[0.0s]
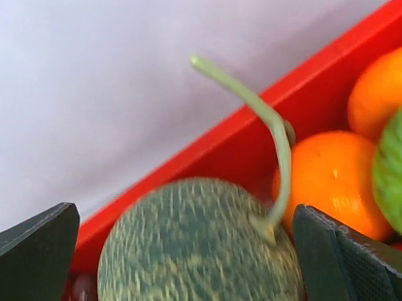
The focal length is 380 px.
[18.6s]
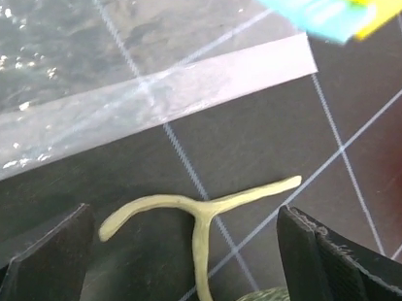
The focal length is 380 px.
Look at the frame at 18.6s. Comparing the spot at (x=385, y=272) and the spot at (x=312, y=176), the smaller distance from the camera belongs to the spot at (x=385, y=272).
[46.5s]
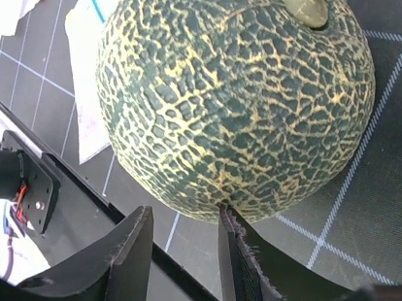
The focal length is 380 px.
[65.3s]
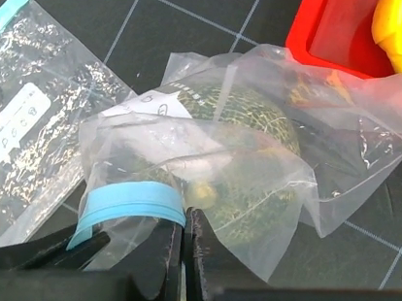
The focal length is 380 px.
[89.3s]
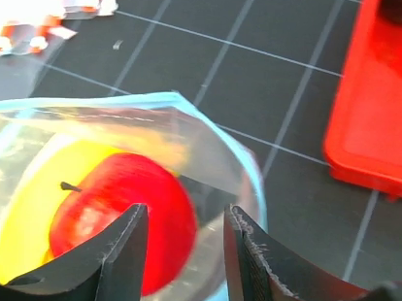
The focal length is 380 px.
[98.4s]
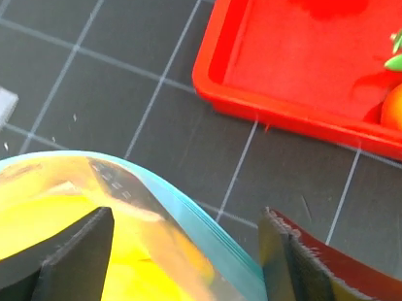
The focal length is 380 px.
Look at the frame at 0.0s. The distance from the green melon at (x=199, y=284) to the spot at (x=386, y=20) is 18.3 cm.
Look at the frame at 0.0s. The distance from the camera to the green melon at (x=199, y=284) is 16.6 cm.
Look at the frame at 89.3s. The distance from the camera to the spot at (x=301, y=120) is 42.2 cm.
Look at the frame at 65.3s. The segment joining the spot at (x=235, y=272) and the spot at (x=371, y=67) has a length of 30.7 cm.
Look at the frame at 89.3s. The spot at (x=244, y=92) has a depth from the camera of 44.6 cm.
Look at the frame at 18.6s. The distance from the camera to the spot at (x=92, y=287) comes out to 17.0 cm.
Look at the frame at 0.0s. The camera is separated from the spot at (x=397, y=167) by 16.8 cm.
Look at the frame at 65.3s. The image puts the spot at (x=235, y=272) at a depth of 8.2 cm.
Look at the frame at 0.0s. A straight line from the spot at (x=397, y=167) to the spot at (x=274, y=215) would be 6.5 cm long.
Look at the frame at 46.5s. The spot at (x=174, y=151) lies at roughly 13.4 cm from the camera.
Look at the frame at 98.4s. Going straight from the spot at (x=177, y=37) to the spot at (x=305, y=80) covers 14.5 cm.
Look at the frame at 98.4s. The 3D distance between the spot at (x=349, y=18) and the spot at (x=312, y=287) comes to 39.9 cm.
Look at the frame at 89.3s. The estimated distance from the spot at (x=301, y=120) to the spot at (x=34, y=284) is 38.4 cm.
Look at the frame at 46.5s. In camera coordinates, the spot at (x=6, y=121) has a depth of 55.4 cm.
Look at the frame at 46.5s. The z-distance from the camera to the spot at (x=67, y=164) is 42.1 cm.
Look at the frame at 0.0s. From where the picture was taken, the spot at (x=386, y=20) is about 22.6 cm away.
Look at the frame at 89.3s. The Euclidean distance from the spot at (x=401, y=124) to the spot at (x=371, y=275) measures 16.0 cm.
